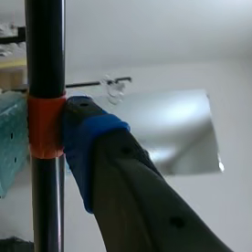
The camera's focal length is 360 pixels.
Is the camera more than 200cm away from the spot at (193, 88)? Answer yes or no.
yes
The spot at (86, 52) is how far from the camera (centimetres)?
roughly 240.6cm
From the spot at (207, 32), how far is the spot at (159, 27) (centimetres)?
roughly 33.9cm
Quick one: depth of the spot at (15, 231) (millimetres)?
roughly 2420mm
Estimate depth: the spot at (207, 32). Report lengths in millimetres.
roughly 2336mm
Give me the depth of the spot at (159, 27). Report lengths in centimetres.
roughly 221.3cm
